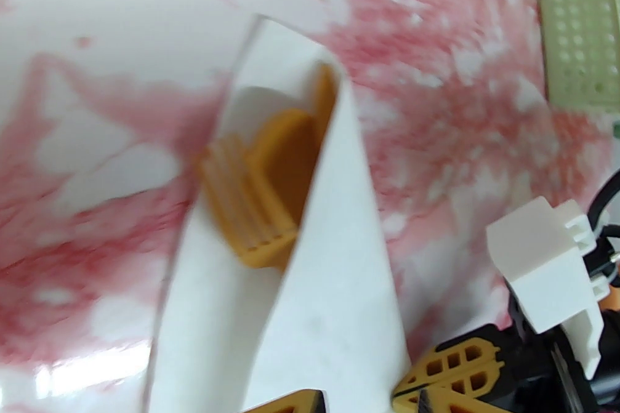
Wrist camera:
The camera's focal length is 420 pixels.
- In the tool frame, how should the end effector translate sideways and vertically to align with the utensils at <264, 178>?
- 28 mm to the left, 27 mm up
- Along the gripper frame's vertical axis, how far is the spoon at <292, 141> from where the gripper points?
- 34 mm up
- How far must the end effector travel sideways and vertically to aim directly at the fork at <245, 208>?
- 34 mm to the left, 18 mm up
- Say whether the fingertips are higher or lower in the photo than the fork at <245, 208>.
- lower
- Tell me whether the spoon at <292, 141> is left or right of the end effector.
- left
